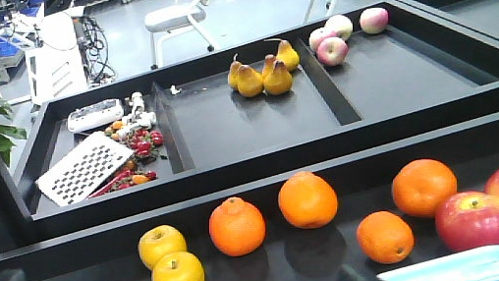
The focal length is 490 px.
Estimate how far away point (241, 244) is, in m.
0.78
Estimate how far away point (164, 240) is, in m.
0.80
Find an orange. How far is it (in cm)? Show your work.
Pixel: (425, 182)
Opposite edges: (401, 210), (443, 164)
Apparent size = sqrt((443 - 401)**2 + (210 - 164)**2) = 62 px
Physical size ~ 9.3 cm
Distance from the camera = focal length * physical size / apparent size = 490 * 9.3 / 62 = 73.5 cm
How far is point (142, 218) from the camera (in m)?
0.87
